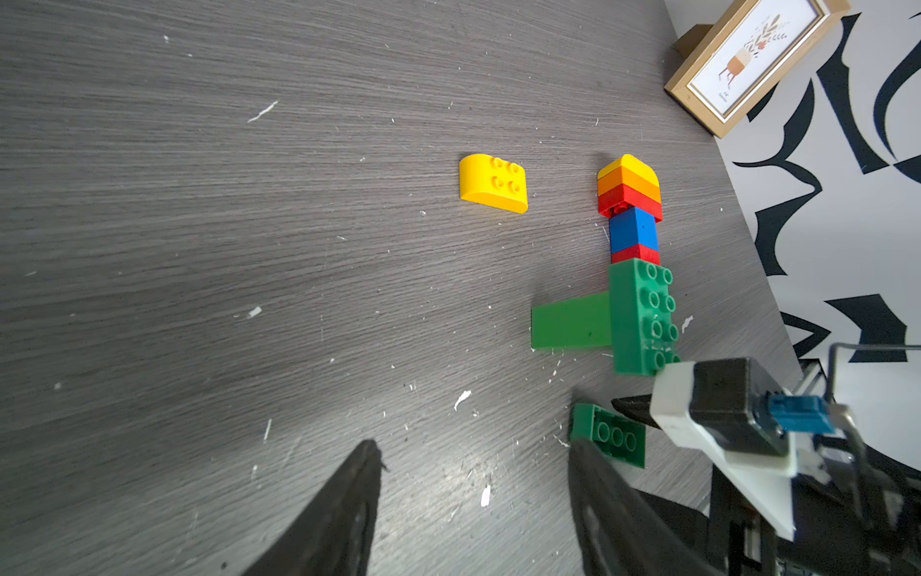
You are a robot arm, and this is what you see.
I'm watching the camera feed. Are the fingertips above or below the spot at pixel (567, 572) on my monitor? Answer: Above.
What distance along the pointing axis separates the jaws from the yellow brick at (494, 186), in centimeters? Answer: 19.0cm.
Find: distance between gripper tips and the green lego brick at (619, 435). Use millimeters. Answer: 209mm.
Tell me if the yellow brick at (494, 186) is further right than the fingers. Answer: Yes.
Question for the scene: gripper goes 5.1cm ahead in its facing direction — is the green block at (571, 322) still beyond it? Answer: Yes.
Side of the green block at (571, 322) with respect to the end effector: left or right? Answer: Right.
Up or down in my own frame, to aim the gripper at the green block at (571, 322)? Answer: Down.
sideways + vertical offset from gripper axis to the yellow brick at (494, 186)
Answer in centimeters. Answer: Right: 2.0cm, up: 3.4cm.
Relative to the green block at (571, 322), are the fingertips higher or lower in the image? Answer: Lower.
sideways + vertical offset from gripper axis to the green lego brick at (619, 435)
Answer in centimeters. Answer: Right: 11.8cm, down: 13.1cm.
